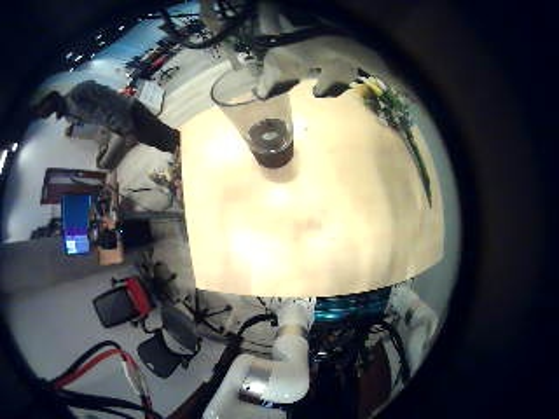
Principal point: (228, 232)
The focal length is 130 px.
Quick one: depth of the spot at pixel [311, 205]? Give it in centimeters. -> About 31.5 cm
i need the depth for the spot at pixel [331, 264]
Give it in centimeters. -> About 30.0 cm
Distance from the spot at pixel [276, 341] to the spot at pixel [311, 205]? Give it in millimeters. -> About 371 mm
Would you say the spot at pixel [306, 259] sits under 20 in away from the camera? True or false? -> True
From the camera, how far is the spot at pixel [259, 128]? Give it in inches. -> About 7.1 in
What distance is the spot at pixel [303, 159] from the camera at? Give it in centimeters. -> About 31.1 cm
